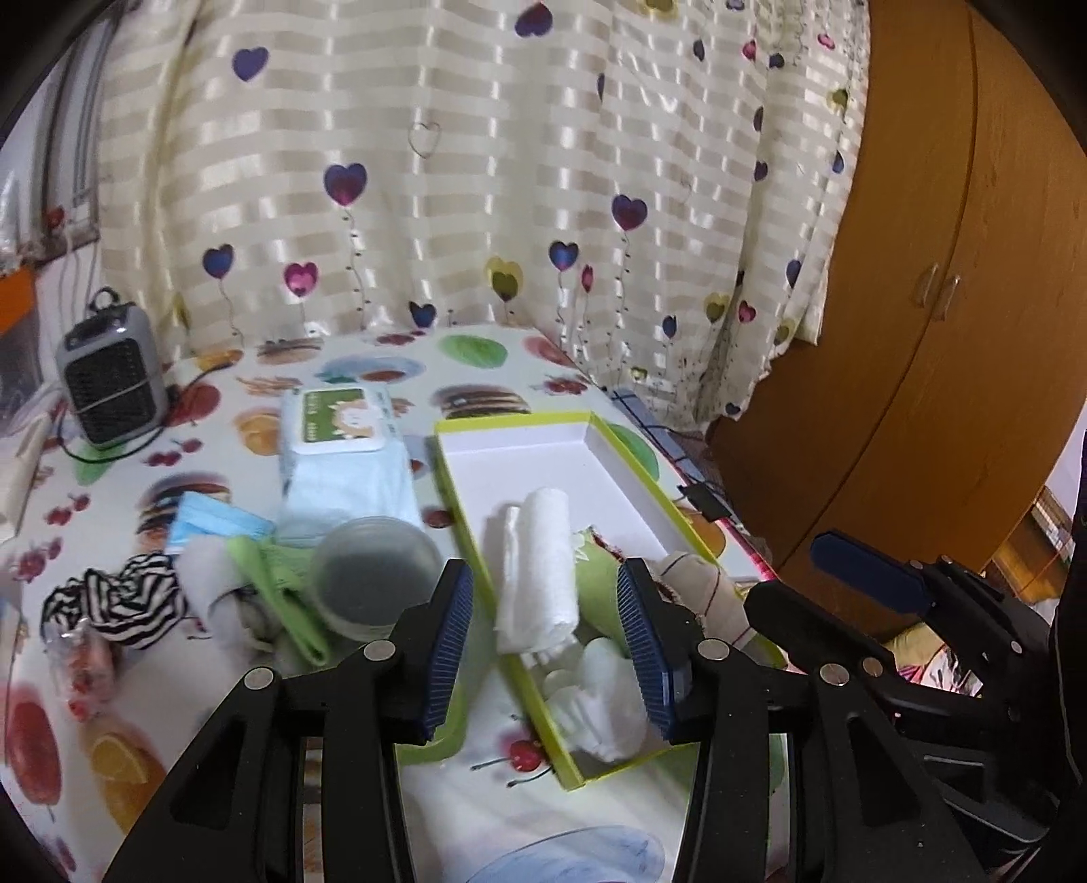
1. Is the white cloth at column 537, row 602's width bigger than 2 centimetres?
yes
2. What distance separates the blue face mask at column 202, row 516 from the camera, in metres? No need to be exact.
0.21 metres
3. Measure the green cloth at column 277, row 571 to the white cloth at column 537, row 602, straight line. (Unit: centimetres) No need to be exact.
13 centimetres
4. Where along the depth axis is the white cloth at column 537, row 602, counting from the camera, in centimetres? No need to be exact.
20 centimetres
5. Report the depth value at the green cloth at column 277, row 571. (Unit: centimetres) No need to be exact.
17 centimetres
